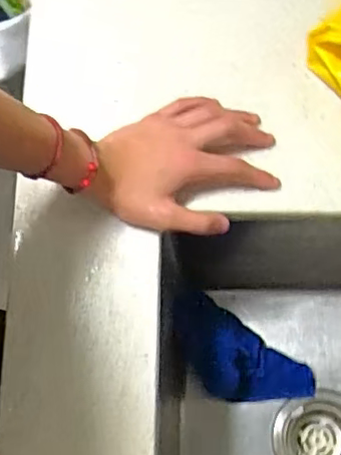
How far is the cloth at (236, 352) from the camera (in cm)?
67.8
